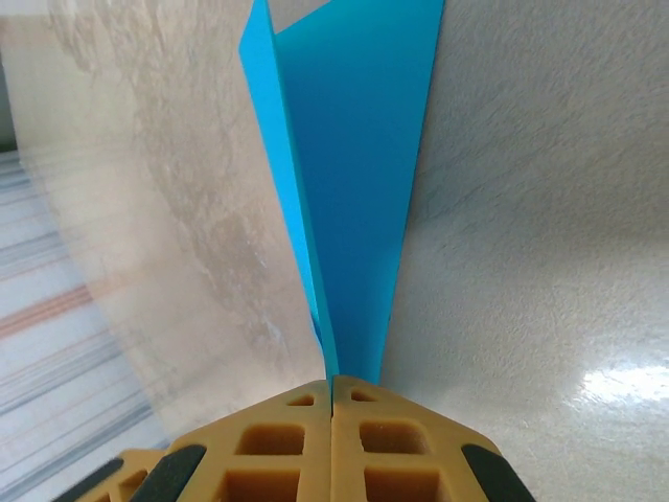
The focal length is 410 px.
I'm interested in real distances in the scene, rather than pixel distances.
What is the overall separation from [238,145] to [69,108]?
259 mm

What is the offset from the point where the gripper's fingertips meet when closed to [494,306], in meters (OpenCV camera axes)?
(0.046, -0.017, 0.024)

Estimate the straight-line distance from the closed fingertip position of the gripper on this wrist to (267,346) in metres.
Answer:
0.153

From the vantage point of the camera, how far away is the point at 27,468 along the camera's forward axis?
0.593m

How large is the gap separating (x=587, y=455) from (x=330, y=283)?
89mm

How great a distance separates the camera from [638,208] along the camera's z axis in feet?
0.274

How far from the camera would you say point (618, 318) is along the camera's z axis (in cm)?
9.4

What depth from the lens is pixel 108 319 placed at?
2.063 feet

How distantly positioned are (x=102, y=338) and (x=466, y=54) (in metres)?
0.739

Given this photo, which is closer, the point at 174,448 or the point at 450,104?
the point at 174,448

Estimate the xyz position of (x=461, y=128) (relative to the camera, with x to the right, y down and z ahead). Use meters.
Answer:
(0.033, -0.031, 0.104)

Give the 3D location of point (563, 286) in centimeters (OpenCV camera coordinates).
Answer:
(5.7, 0.9, 10.1)

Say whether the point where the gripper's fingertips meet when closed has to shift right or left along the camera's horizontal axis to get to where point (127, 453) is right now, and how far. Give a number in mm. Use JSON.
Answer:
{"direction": "left", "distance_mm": 72}

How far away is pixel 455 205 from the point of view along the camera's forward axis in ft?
0.375

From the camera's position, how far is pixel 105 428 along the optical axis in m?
0.648

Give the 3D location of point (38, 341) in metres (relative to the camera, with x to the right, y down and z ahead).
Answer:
(-0.460, 0.145, 0.639)

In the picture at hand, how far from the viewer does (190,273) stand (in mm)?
286

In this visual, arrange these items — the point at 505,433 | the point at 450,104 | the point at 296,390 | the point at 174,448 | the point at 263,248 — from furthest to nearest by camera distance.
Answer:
the point at 263,248 → the point at 505,433 → the point at 450,104 → the point at 296,390 → the point at 174,448

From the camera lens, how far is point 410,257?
0.438ft

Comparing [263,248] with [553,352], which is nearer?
[553,352]

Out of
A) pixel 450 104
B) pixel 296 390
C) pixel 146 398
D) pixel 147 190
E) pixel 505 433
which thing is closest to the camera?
pixel 296 390

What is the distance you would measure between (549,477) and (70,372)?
0.720 meters

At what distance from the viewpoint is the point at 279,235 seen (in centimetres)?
18.6

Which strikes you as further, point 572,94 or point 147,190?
point 147,190

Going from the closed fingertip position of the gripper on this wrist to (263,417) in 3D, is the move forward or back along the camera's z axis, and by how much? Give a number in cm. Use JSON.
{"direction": "back", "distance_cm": 2.1}

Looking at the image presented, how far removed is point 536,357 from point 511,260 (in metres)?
0.029

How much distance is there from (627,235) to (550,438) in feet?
0.224
